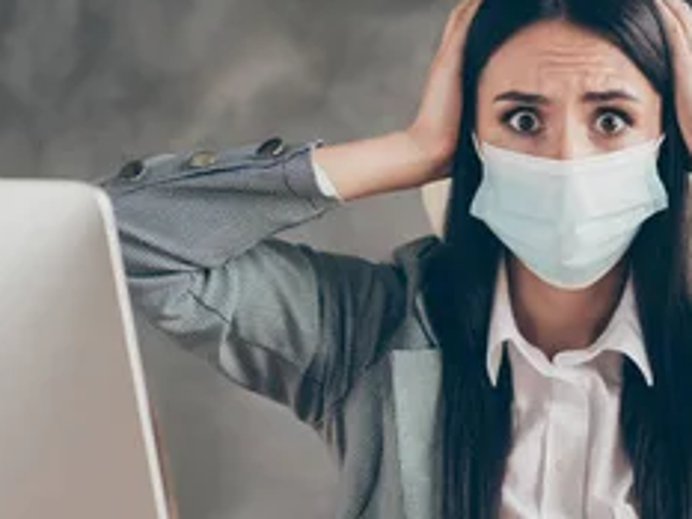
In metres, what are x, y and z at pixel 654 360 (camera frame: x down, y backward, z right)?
(0.09, -2.01, 0.29)

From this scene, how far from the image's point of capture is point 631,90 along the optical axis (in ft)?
6.69

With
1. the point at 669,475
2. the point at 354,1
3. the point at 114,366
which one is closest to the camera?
the point at 114,366

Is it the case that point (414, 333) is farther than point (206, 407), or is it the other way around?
point (206, 407)

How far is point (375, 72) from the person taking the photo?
10.9 feet

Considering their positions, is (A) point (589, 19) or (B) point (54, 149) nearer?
(A) point (589, 19)

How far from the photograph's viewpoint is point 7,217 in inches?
38.9

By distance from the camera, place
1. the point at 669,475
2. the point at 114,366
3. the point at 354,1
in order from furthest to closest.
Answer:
the point at 354,1 → the point at 669,475 → the point at 114,366

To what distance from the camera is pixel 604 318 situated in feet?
6.89

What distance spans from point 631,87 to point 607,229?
0.46 ft

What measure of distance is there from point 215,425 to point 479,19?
1.42m

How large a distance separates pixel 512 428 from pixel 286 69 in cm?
143

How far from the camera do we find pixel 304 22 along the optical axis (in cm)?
335

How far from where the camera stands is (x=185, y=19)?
338cm

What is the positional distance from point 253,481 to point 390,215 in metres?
0.47

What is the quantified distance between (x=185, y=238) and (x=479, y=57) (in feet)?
1.09

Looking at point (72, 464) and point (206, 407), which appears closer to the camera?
point (72, 464)

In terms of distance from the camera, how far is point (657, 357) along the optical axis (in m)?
2.01

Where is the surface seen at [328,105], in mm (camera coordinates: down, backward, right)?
(-236, -3341, -26)

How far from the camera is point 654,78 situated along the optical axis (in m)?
2.06

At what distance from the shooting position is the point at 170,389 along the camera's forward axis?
3.39m

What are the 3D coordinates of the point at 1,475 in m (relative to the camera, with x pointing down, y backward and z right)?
(0.10, -1.03, -0.16)

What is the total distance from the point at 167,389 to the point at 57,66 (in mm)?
527
